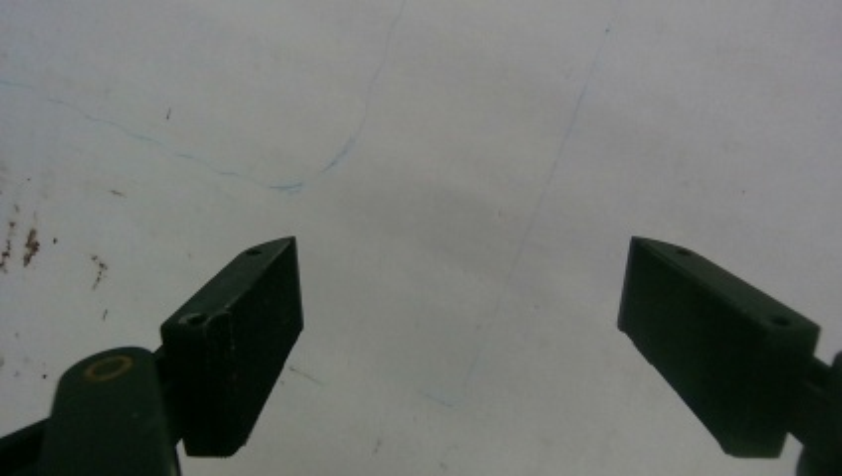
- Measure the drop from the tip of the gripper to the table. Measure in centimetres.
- 4.7 cm
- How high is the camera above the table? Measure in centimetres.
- 15.9 cm
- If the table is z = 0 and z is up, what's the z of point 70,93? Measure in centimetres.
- 0.0 cm
